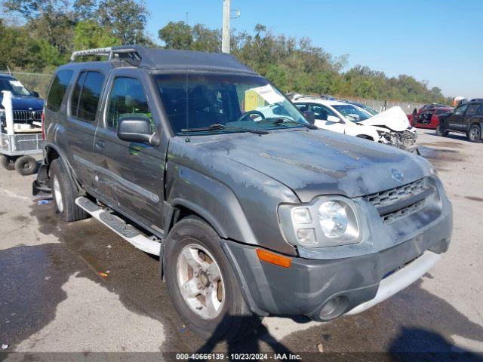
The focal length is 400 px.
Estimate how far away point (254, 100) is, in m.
4.090
